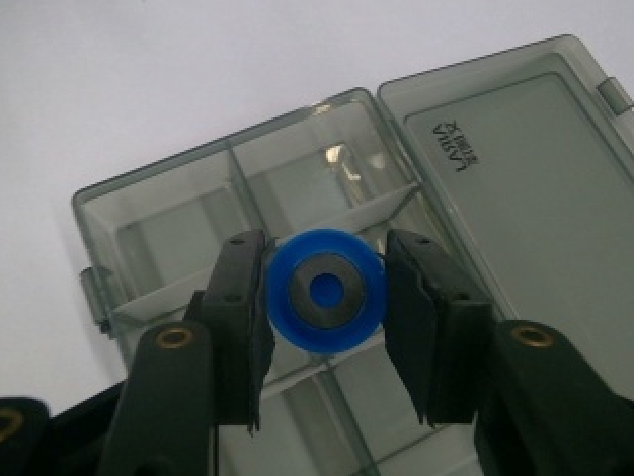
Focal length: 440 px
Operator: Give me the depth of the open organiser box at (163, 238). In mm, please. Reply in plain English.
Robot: The open organiser box at (163, 238) appears at a camera distance of 203mm.
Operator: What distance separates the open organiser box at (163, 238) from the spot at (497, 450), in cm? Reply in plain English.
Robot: The distance separating the open organiser box at (163, 238) and the spot at (497, 450) is roughly 17.2cm.
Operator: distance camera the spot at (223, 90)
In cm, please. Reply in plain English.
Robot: From the lens, the spot at (223, 90) is about 23.0cm away.
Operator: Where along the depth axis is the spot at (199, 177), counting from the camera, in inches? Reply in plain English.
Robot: Relative to the camera, the spot at (199, 177) sits at a depth of 7.7in.
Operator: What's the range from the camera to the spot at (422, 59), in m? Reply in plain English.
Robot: The spot at (422, 59) sits 0.251m from the camera.
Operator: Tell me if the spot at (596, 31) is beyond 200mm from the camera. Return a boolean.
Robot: True
